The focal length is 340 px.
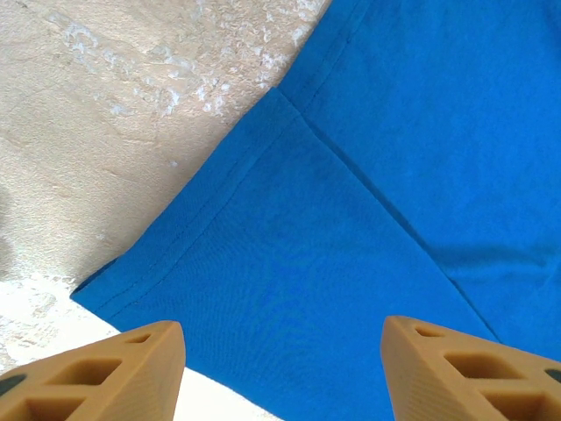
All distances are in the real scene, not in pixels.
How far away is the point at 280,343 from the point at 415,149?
13.2 cm

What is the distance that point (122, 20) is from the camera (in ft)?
0.450

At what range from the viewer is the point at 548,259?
0.843 ft

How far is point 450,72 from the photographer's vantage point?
0.202 meters

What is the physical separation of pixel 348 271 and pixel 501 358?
0.396 ft

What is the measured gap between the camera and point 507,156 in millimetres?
228

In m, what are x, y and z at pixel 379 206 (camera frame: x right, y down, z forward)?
(0.058, -0.001, 0.193)

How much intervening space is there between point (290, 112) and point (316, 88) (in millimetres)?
20

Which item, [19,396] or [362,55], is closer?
[19,396]

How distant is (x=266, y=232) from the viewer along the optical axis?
168 mm

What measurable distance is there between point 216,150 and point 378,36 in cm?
10.8

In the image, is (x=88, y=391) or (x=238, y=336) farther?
(x=238, y=336)

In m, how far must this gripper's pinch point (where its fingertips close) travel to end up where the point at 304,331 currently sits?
0.097

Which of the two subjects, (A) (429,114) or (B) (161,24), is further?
(A) (429,114)

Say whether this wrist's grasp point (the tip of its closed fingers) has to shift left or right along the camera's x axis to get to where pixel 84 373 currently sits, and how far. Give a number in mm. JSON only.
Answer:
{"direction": "left", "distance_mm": 42}

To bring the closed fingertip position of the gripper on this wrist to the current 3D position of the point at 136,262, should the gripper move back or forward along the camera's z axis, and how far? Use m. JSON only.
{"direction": "forward", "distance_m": 0.055}

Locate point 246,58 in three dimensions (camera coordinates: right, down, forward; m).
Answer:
(-0.014, -0.070, 0.158)

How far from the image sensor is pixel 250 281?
0.167m

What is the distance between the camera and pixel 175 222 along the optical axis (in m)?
0.152

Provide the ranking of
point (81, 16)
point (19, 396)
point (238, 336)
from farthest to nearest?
1. point (238, 336)
2. point (81, 16)
3. point (19, 396)

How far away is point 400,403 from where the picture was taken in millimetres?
83

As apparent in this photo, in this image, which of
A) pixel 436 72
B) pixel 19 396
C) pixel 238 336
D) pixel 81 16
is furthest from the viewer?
pixel 436 72

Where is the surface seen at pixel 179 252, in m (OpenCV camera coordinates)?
(-0.044, 0.020, 0.155)

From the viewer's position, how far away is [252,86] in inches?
6.34

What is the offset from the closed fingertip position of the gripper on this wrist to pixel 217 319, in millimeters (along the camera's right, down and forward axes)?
(-29, 19, 71)

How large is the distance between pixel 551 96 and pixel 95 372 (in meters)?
0.306

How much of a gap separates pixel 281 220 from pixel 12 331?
123 millimetres
